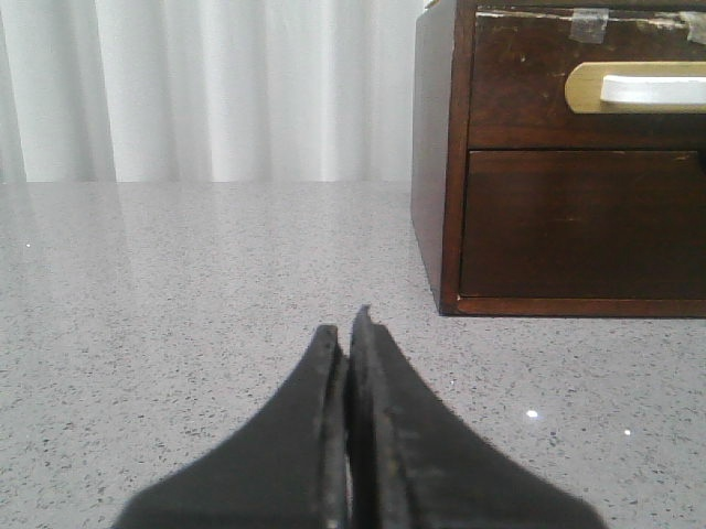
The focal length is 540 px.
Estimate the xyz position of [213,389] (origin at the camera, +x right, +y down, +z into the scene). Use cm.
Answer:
(-7.6, 8.1, 29.5)

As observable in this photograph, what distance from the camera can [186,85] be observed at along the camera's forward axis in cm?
73.5

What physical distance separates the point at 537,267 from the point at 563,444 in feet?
0.441

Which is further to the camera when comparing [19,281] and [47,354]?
[19,281]

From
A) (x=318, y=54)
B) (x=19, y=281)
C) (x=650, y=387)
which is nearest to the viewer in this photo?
(x=650, y=387)

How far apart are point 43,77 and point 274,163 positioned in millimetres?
324

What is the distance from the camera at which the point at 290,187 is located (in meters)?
0.753

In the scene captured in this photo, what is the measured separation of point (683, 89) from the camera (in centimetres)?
29.0

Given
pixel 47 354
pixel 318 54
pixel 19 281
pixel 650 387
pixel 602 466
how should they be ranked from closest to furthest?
pixel 602 466 < pixel 650 387 < pixel 47 354 < pixel 19 281 < pixel 318 54

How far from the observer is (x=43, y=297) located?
0.415 metres

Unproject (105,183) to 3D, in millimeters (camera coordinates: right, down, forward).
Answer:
(-359, -82, 787)

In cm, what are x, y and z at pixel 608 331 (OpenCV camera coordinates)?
(16.5, 5.9, 35.2)

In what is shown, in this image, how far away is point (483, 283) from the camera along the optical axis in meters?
0.364

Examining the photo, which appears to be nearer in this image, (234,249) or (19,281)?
(19,281)

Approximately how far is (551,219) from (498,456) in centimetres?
31.0

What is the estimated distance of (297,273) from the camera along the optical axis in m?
0.452

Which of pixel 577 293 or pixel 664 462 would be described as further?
pixel 577 293

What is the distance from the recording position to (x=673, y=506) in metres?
0.216

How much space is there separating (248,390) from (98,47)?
2.000 feet

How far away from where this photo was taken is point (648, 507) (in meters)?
0.216

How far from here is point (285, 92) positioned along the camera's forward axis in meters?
0.739

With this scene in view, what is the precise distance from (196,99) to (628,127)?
0.575 m

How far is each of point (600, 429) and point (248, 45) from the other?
62.9cm
